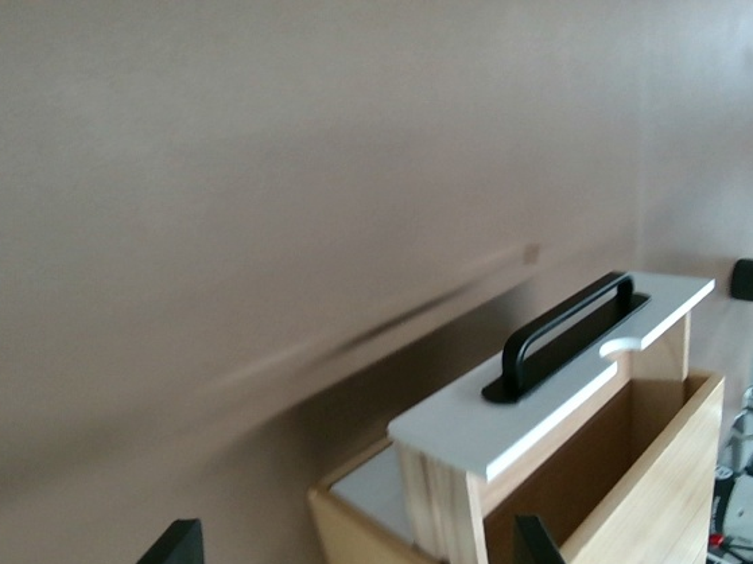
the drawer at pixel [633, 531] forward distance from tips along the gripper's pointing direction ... 22.3 centimeters
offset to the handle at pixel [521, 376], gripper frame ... right by 9.2 centimeters; up by 1.7 centimeters; forward by 17.0 centimeters
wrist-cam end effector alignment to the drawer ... right by 19.3 centimeters; down by 11.2 centimeters
